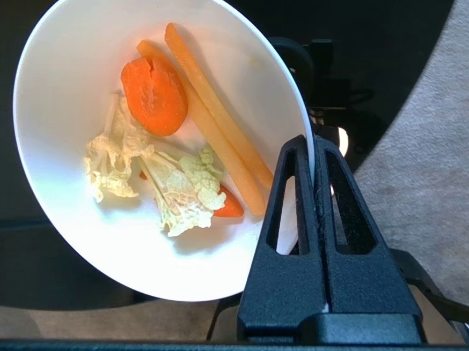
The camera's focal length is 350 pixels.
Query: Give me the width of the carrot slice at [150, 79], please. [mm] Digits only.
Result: 26
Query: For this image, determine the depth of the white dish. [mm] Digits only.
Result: 133
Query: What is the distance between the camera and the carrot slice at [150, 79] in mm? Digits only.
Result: 149
